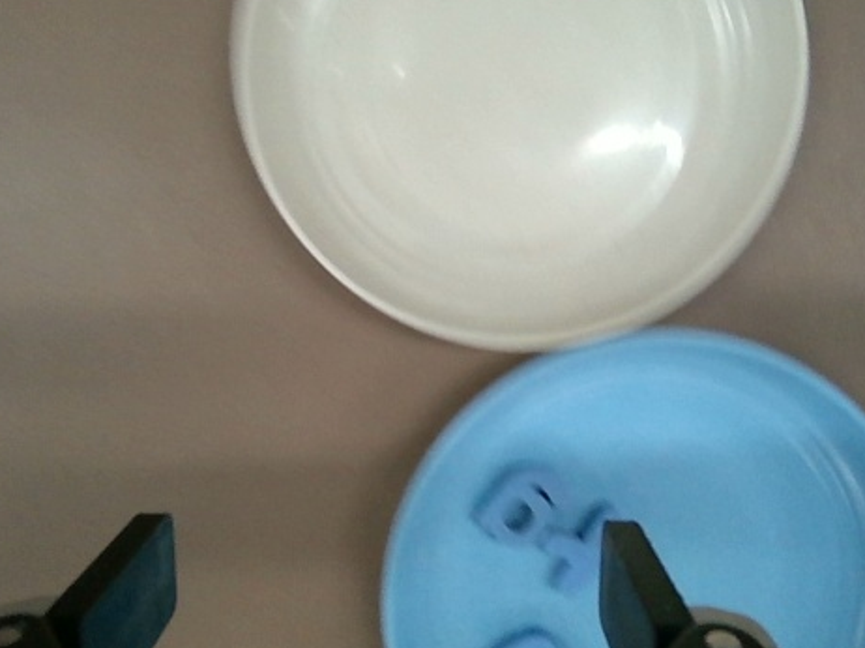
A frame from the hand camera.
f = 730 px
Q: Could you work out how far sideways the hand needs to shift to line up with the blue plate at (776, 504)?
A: 137 mm right
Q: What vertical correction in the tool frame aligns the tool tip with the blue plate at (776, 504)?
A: 30 mm down
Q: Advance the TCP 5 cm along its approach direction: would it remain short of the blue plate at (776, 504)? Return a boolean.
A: true
